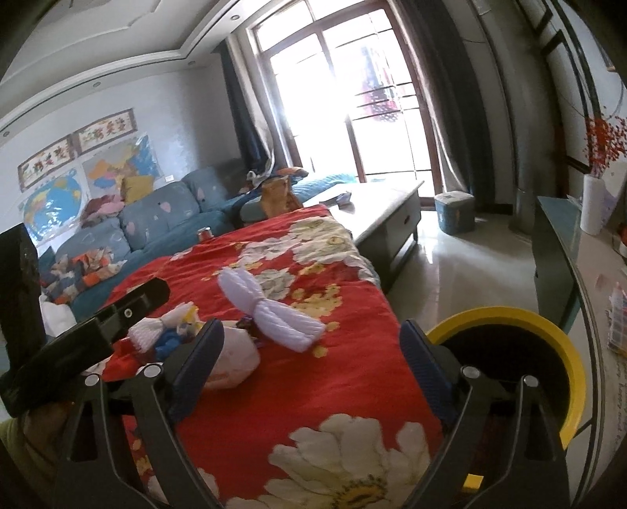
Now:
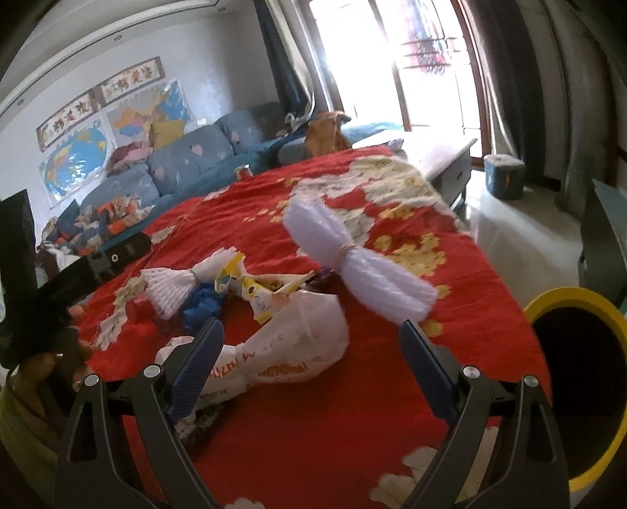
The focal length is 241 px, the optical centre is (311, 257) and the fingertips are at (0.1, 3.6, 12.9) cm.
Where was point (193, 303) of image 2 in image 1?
[162, 342]
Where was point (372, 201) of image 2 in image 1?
[297, 261]
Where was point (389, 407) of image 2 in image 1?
[283, 402]
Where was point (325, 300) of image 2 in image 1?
[237, 332]
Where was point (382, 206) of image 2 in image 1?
[303, 264]
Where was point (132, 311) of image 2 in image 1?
[118, 347]
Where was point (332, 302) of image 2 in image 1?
[242, 333]
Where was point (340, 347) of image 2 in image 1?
[251, 363]
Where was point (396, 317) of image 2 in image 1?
[293, 345]
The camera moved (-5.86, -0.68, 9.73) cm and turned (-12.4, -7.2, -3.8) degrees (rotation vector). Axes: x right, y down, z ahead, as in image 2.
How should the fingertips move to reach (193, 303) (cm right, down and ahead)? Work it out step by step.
Same point in image 1: (162, 342)
Lens distortion: too large to triangulate
Estimated depth ≈ 25.6 cm
Right of the camera ≈ -14.0 cm
Down from the camera ≈ 5.3 cm
Offset = (right, down, depth) - fingertips = (-14.0, 5.3, 25.6) - (0.1, 3.6, 12.9) = (-14.1, 1.7, 12.7) cm
Between the fingers? no
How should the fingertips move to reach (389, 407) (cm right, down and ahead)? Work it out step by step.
Same point in image 1: (283, 402)
Lens distortion: too large to triangulate
Estimated depth ≈ 13.1 cm
Right of the camera ≈ 5.2 cm
Down from the camera ≈ 9.9 cm
Offset = (right, down, depth) - fingertips = (5.2, 9.9, 13.1) - (0.1, 3.6, 12.9) = (5.1, 6.3, 0.2) cm
Between the fingers? no
